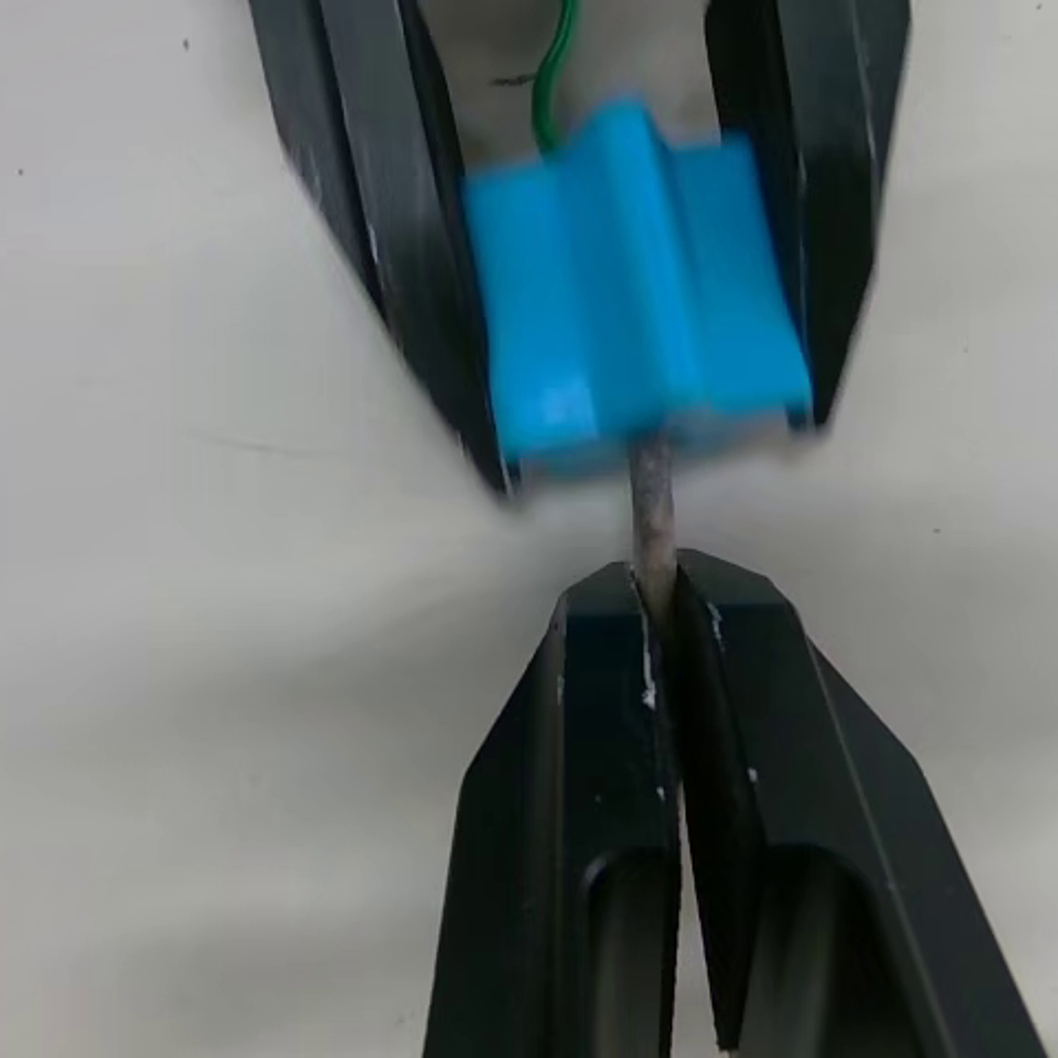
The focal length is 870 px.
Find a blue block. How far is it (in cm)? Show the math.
Position in the image: (638, 314)
Edge pixels: (600, 112), (657, 426)
Size in the image = sqrt((657 - 600)^2 + (426 - 112)^2) = 319 px
Physical size: about 3.1 cm
Distance from the camera = focal length * physical size / size in the image = 870 * 3.1 / 319 = 8.5 cm
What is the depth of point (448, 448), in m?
0.103
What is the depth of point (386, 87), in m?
0.079
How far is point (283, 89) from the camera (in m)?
0.081
